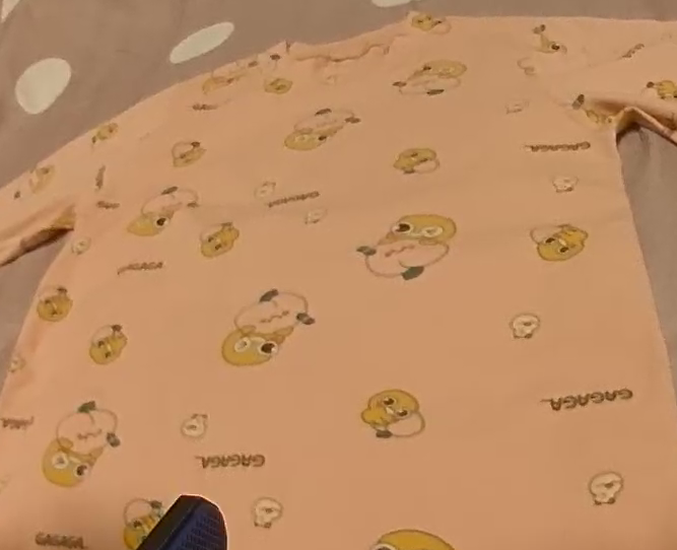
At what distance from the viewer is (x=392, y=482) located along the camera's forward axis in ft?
0.731

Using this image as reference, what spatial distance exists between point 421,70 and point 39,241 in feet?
0.975

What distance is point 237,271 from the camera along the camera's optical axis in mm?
327

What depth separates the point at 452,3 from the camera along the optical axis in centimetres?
46.7

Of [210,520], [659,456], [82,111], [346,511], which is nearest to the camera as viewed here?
[210,520]

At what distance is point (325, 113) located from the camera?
15.86 inches

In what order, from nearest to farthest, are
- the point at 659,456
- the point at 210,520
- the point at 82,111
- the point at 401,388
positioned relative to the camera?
the point at 210,520 → the point at 659,456 → the point at 401,388 → the point at 82,111

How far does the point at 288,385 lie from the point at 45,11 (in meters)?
0.598

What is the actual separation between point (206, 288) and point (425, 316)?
4.85 inches

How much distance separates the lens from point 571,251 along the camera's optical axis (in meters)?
0.260

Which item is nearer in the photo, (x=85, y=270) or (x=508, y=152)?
(x=508, y=152)

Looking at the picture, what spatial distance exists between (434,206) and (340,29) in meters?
0.255

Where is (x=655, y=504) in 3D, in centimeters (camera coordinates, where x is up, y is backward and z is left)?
(-7.9, -18.3, -10.5)

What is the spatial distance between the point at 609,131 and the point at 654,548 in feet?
0.727

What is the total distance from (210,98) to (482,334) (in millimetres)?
304

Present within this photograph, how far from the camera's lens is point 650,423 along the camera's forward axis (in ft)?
0.658

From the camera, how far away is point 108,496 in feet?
0.854

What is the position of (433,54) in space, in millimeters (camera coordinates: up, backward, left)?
(152, -409, -60)

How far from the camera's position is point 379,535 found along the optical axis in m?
0.211

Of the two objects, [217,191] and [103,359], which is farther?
[217,191]

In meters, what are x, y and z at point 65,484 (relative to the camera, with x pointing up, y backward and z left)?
(-0.095, -0.272, 0.138)

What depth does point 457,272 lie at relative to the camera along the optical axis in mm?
276

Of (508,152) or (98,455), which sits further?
(508,152)
